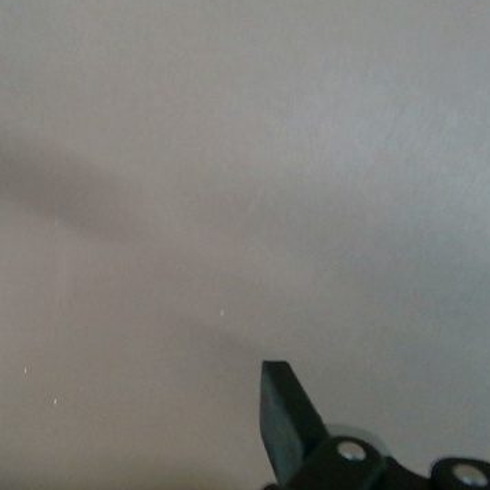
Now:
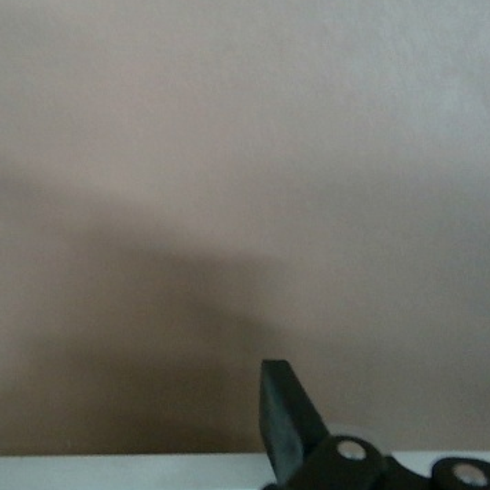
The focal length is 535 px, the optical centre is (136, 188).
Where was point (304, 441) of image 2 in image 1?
on the gripper
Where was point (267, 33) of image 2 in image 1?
[322, 368]
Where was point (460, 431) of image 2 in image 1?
out of view
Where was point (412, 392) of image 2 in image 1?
out of view
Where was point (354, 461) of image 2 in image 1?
on the gripper
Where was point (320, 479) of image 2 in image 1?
on the gripper
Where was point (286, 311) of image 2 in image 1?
out of view
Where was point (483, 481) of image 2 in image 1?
on the gripper
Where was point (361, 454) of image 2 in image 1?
on the gripper
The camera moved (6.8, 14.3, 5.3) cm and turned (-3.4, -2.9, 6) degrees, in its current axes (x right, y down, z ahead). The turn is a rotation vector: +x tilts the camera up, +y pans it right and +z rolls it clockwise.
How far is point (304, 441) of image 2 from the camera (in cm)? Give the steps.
In image 1: it moves with the camera, so can't triangulate
Depth by eye: about 11.4 cm
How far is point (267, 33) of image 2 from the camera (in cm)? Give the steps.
In image 1: (322, 368)
Lens distortion: small
With the camera's turn undone = (322, 368) rotated by (3.4, 2.9, -6) degrees = (366, 315)
Parallax in y = 315 - 33 = 282 px
Pixels from centre = 315 - 188 = 127 px
Depth = (focal length * move down - pixels from centre * move ahead) / parallax = (535 * 14.3 - 127 * 5.3) / 282 = (7650.5 - 673.1) / 282 = 6977.4 / 282 = 24.7 cm
